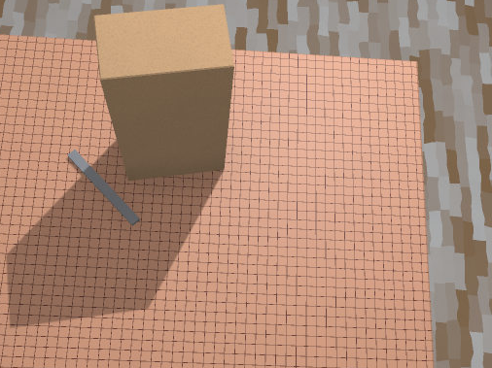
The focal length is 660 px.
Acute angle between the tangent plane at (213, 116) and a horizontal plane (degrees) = 90
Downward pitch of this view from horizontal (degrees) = 69
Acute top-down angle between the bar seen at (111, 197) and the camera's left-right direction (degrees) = 46
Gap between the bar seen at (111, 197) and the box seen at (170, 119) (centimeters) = 1.7
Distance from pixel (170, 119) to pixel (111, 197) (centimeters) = 13.4
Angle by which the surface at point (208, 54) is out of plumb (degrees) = 90
